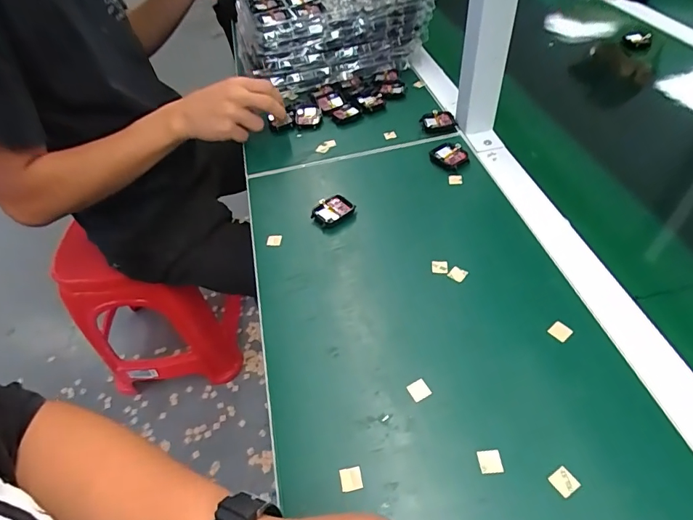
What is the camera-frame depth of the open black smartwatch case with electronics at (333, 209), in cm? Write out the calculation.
Edges: (314, 221), (349, 201)
True span across the line of sight: about 4.8 cm
Span in pixels = sqrt((349 - 314)^2 + (221 - 201)^2) = 40 px
Focal length: about 430 px
Distance from the camera = focal length * true span / span in pixels = 430 * 4.8 / 40 = 51.6 cm
